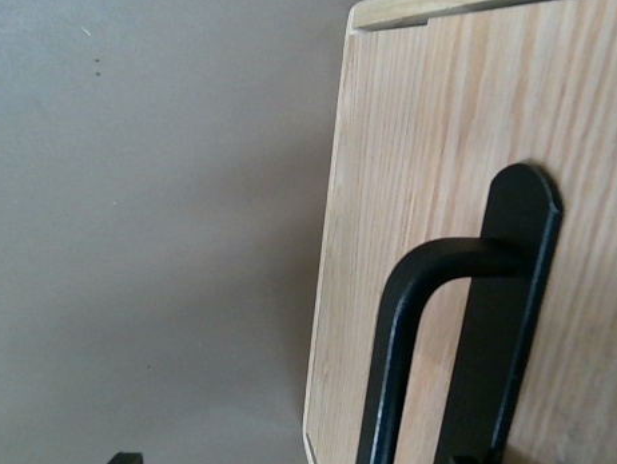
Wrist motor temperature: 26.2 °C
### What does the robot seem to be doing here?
Reaching for a handle

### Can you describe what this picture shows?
A black handle on a backplate is fixed to a pale wooden panel, next to a plain grey surface.

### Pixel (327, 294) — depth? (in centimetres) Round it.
37 cm

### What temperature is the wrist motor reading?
26.2 °C

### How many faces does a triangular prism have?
A triangular prism has five faces.

